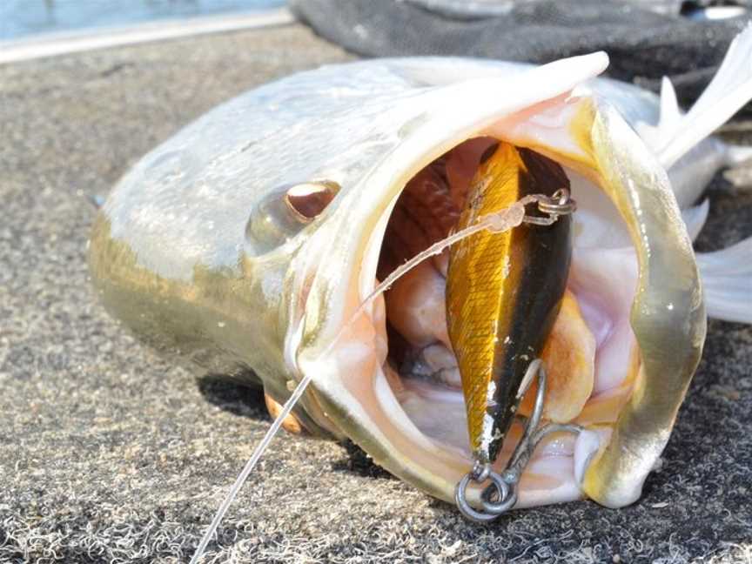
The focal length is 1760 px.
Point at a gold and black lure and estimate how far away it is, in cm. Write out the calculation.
Pixel: (506, 312)
Edges: (486, 518), (522, 150)
Apparent size = √((522 − 486)² + (518 − 150)²) = 370 px
Physical size ≈ 7.4 cm
Depth = focal length × physical size / apparent size = 1760 × 7.4 / 370 = 35.2 cm
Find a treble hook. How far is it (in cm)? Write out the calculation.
Pixel: (519, 458)
Edges: (473, 520), (545, 369)
Apparent size = √((545 − 473)² + (520 − 369)²) = 167 px
Physical size ≈ 3.3 cm
Depth = focal length × physical size / apparent size = 1760 × 3.3 / 167 = 34.8 cm
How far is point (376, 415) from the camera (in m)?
0.337
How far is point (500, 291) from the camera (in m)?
0.352
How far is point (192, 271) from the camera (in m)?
0.377
